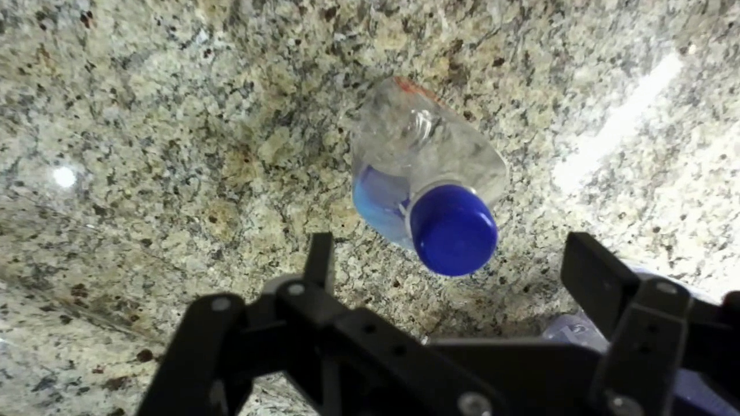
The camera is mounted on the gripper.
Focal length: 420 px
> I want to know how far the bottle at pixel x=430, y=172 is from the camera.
0.18 metres
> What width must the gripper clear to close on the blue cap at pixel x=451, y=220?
0.03 metres
